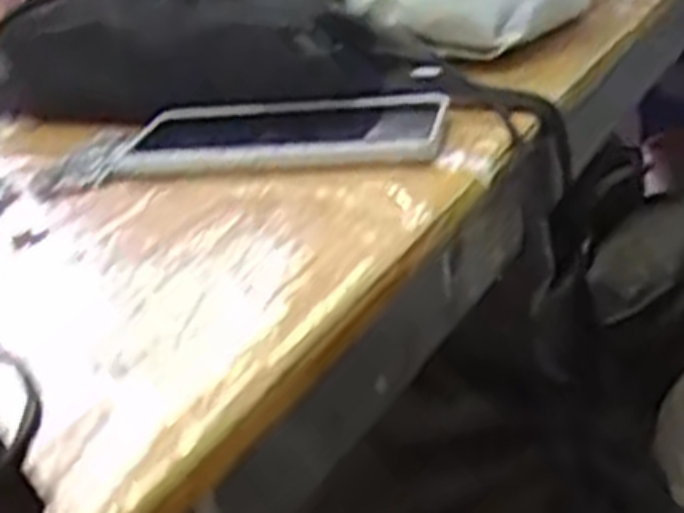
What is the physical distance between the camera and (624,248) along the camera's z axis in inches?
39.91

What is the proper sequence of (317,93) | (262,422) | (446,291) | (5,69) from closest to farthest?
(262,422) → (446,291) → (317,93) → (5,69)

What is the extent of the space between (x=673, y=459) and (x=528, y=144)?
0.295m

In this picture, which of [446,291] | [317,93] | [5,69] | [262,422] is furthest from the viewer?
[5,69]

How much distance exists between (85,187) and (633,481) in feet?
1.973

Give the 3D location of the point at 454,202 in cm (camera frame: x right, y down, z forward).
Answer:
(5.2, -2.5, 54.4)

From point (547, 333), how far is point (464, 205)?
0.480 m

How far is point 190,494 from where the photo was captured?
36.6 centimetres

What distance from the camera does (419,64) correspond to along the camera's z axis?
0.697m

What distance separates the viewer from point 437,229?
1.726ft

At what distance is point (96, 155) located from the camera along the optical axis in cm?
64.4

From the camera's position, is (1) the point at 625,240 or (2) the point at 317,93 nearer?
(2) the point at 317,93

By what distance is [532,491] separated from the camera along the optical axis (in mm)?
987

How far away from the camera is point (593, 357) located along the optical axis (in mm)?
1021

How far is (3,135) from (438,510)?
18.01 inches

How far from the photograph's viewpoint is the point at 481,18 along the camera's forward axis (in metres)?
0.698

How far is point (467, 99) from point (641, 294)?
1.380 ft

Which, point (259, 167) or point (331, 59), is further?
point (331, 59)

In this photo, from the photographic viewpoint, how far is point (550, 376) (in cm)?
100.2

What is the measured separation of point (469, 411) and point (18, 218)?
1.614 ft

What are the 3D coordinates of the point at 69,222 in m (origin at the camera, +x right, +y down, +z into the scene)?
(-0.133, -0.016, 0.564)

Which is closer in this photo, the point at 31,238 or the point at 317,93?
the point at 31,238

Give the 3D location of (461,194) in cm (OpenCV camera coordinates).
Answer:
(5.5, -2.9, 55.0)
